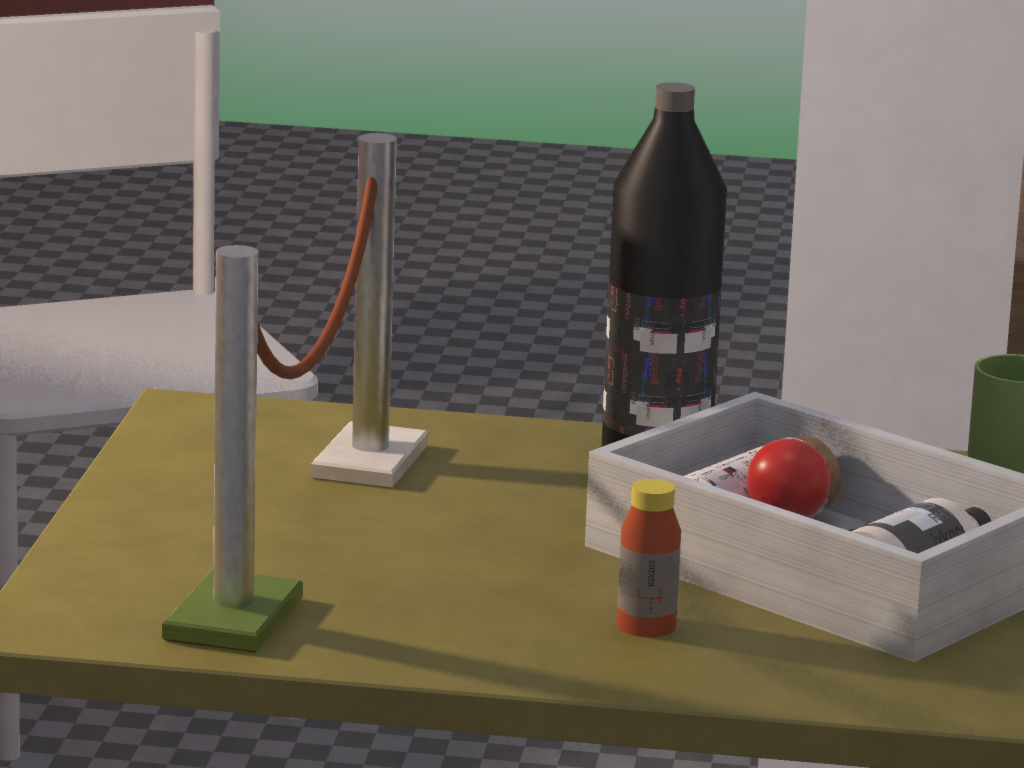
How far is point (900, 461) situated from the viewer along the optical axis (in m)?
2.619

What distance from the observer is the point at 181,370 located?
4.367m

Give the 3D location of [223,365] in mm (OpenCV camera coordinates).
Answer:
(-196, -13, 2364)

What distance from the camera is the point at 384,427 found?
2726mm

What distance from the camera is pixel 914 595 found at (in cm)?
239.5

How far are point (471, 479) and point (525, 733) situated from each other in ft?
1.370

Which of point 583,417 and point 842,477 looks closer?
point 842,477

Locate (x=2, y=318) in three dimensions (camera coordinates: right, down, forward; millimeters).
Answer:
(-666, -86, 4540)

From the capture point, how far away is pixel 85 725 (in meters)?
4.447

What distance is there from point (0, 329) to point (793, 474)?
216.9 centimetres

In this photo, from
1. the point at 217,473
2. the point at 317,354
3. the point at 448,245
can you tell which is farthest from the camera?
the point at 448,245

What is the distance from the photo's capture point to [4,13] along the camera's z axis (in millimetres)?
6932

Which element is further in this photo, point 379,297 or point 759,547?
point 379,297

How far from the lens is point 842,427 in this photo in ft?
8.691

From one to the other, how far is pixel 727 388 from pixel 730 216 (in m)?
1.041

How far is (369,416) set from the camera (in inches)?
107.01

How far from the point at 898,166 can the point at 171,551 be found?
163.0 cm
